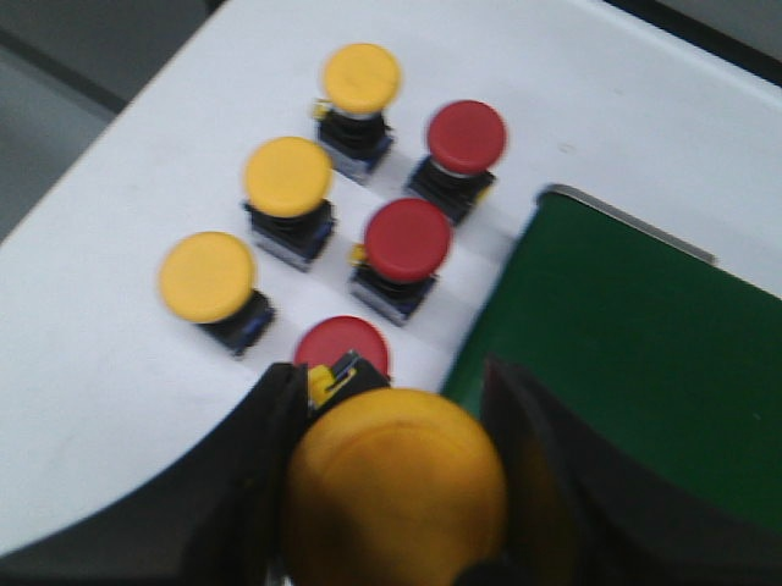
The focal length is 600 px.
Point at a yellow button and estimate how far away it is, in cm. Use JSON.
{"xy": [394, 482], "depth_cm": 9.9}
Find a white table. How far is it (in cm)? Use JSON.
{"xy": [99, 354], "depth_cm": 30.0}
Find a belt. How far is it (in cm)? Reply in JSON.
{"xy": [635, 354], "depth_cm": 24.8}
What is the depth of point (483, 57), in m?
0.382
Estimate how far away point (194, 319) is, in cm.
23.7
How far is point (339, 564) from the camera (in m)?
0.096
